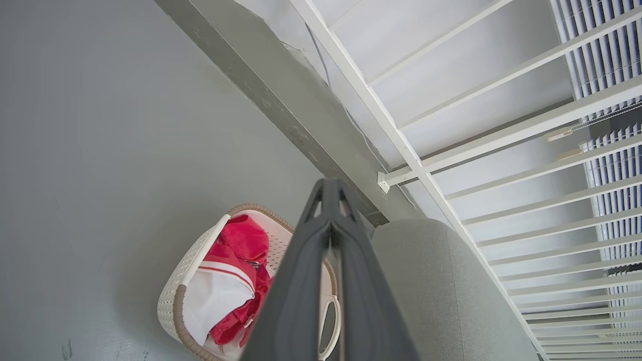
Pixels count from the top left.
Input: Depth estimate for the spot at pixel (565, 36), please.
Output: 624mm.
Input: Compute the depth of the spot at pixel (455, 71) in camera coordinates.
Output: 903mm.
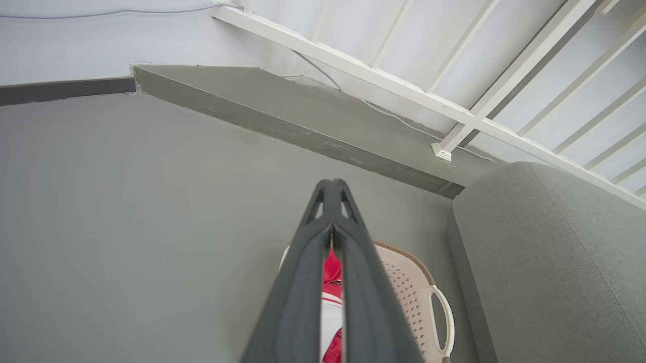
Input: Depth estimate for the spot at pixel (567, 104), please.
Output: 861mm.
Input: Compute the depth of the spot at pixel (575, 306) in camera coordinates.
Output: 357mm.
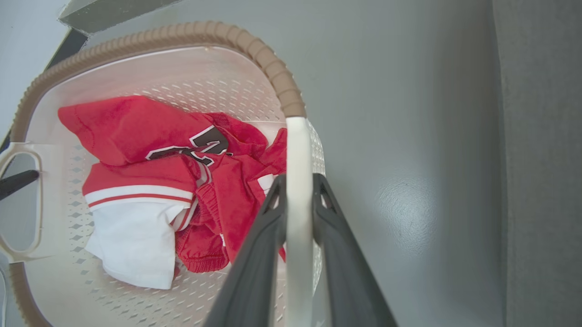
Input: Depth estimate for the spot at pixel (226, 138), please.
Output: 250mm.
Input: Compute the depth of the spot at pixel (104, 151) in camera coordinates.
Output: 206mm.
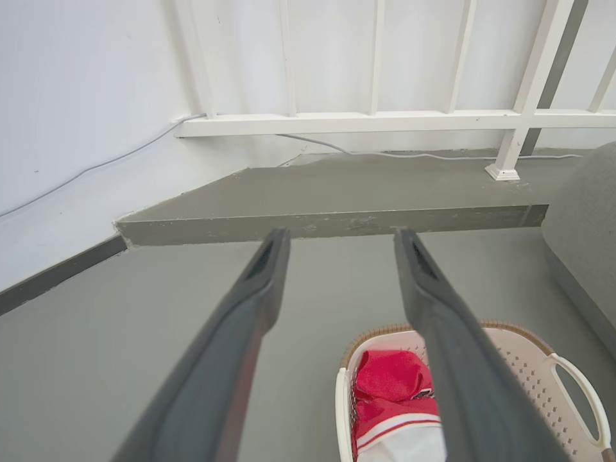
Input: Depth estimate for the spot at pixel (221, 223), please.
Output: 769mm.
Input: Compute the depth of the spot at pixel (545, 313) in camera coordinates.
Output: 582mm.
